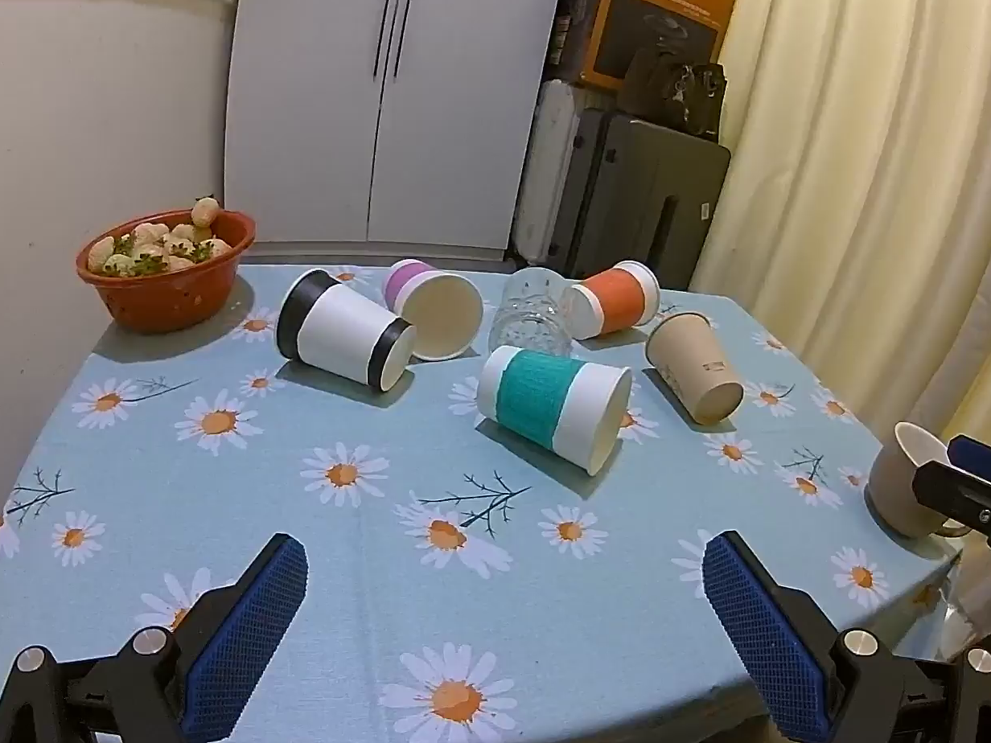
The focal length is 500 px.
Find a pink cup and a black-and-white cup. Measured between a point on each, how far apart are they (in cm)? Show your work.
Pink cup: at (434, 312), depth ≈ 39.6 cm
Black-and-white cup: at (343, 339), depth ≈ 34.0 cm
Offset across the image ≈ 6.4 cm
Depth offset = 39.6 − 34.0 = 5.6 cm
Straight-line distance = √(offset across the image² + depth offset²) = √(6.4² + 5.6²) = 8.5 cm
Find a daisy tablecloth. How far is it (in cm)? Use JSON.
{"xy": [360, 587], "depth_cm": 23.7}
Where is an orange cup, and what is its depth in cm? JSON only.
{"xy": [614, 300], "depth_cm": 47.6}
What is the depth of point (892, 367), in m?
0.833
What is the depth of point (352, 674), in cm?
19.7
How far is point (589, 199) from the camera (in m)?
1.305
